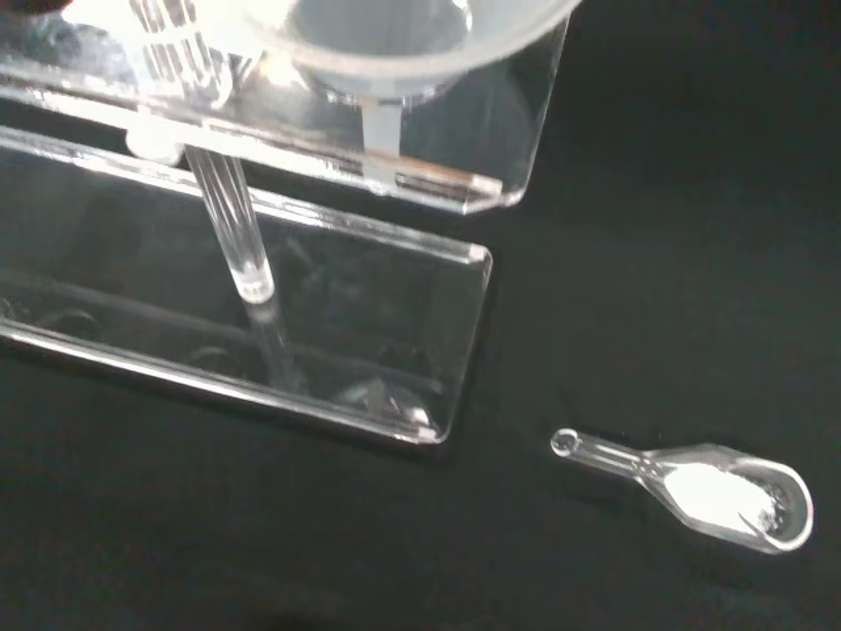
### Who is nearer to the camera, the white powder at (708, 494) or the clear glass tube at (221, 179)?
The clear glass tube

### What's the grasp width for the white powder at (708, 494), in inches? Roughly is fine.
1 inch

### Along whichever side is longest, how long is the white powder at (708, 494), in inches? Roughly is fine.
2 inches

